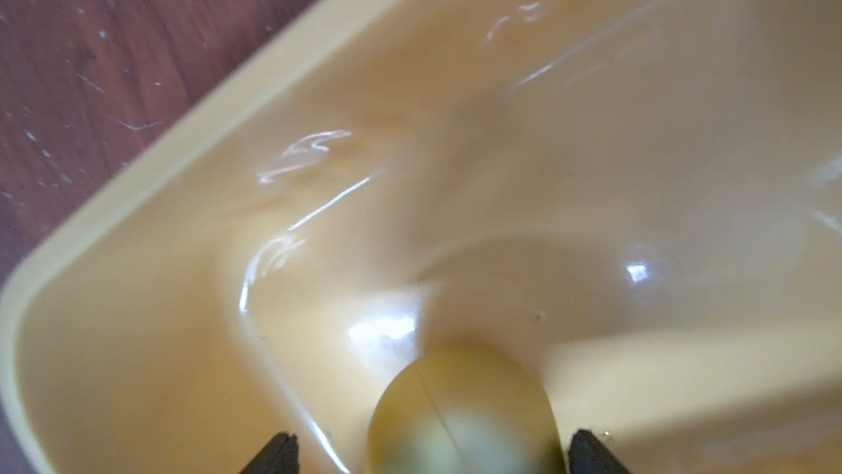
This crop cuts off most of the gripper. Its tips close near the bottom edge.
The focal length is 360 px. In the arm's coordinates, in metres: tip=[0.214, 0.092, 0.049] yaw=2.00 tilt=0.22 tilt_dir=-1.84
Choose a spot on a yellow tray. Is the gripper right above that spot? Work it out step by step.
Yellow tray: pixel (609, 152)
Where the gripper would land: (457, 358)
Gap right in the picture ≈ 0.041 m
Gap up in the picture ≈ 0.069 m
Picture right, in the arm's axes = (cos(yaw), sin(yaw)) = (cos(2.00), sin(2.00)) = (-0.416, 0.909)
Picture up, in the arm's axes = (-sin(yaw), cos(yaw)) = (-0.909, -0.416)
Move = gap right · picture right + gap up · picture up = 0.041 · (-0.416, 0.909) + 0.069 · (-0.909, -0.416) = (-0.080, 0.009) m
Target = tip + move = (0.214, 0.092) + (-0.080, 0.009) = (0.134, 0.101) m
Length of the move = √((-0.080)² + 0.009²) = 0.081 m
Lined up (within 0.02 m)? 0.081 ≥ 0.02, so no
